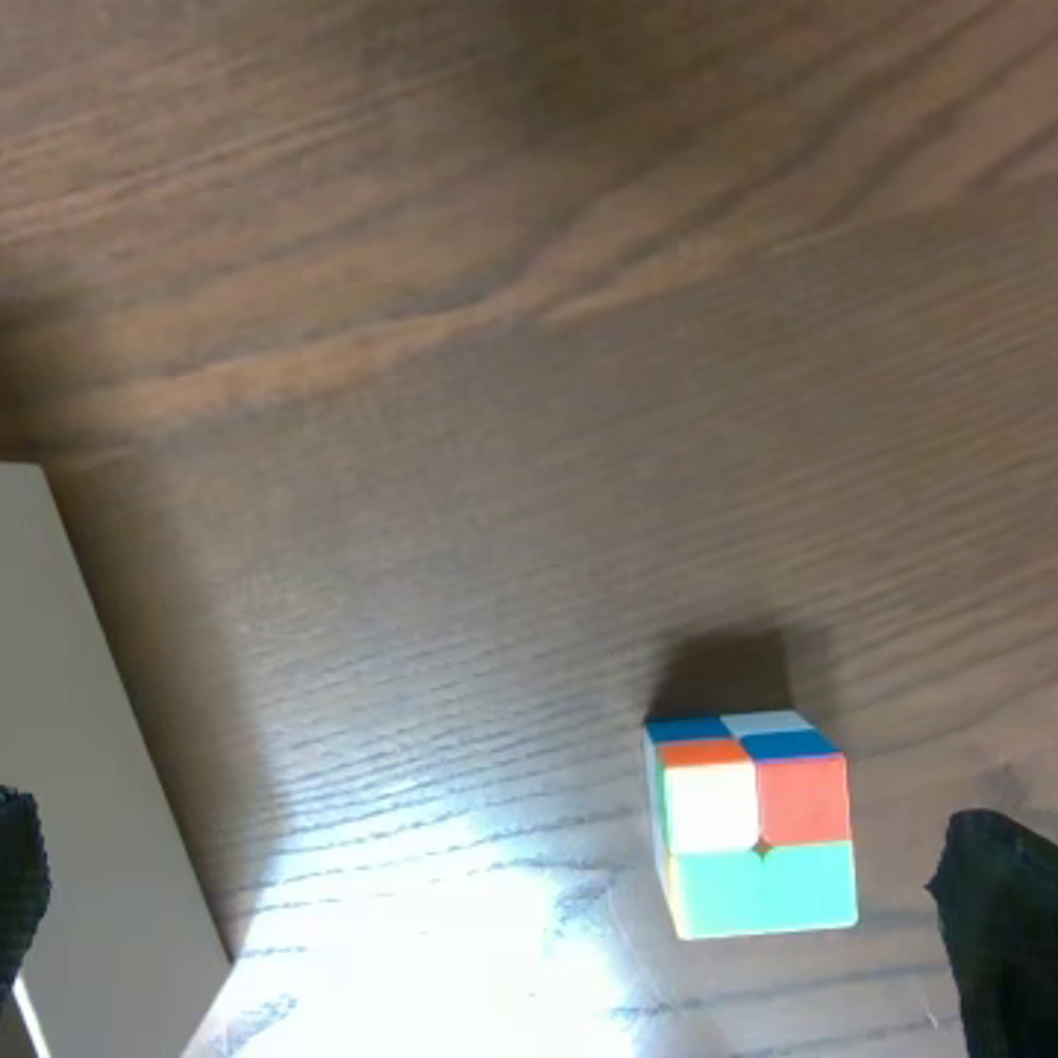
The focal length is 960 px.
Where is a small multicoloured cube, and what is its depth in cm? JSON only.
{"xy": [747, 777], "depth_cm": 26.2}
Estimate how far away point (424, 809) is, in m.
0.32
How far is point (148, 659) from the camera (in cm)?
32.1
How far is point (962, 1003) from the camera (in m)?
0.09
